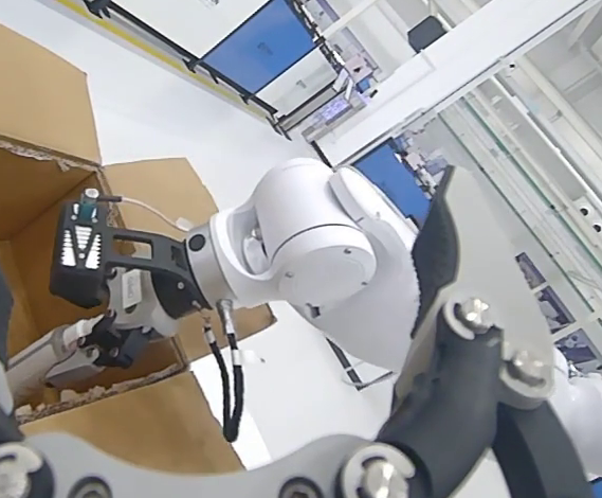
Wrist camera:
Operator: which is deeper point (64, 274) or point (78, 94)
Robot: Point (78, 94).
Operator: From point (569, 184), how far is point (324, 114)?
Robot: 9.9ft.
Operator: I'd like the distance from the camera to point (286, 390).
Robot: 8.2ft.
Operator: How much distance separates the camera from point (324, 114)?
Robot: 18.7ft.
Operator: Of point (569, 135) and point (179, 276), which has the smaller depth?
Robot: Point (179, 276).
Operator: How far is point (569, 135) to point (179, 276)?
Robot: 22.7ft.
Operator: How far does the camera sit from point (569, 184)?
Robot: 21.4ft.
